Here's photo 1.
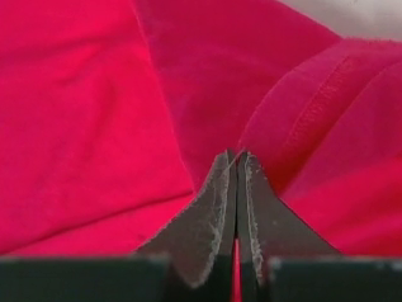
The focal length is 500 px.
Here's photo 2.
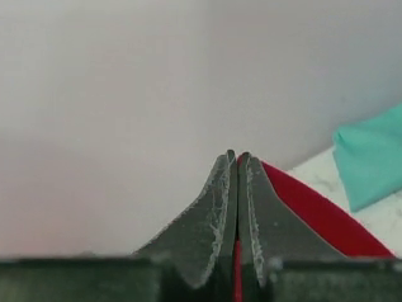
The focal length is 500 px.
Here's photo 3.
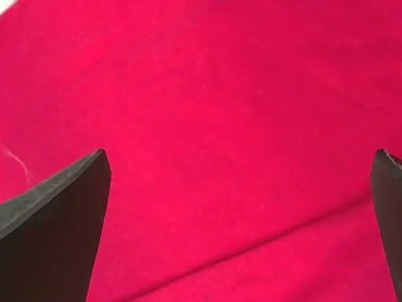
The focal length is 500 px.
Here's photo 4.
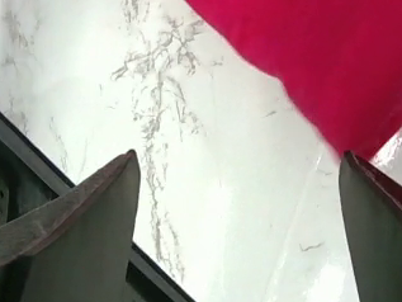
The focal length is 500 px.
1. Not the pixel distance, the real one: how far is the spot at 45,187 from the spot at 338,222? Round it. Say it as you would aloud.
Twenty-five centimetres
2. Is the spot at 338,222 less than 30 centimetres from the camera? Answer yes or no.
Yes
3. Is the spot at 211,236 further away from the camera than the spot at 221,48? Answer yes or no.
Yes
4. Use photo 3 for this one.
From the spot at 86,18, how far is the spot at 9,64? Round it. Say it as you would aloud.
Ten centimetres
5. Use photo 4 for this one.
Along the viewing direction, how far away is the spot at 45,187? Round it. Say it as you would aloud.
Thirty-eight centimetres
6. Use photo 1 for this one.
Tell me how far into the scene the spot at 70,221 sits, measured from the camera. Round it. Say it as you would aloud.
Thirty-five centimetres
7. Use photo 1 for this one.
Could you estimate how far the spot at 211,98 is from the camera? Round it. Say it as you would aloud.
Twenty-six centimetres
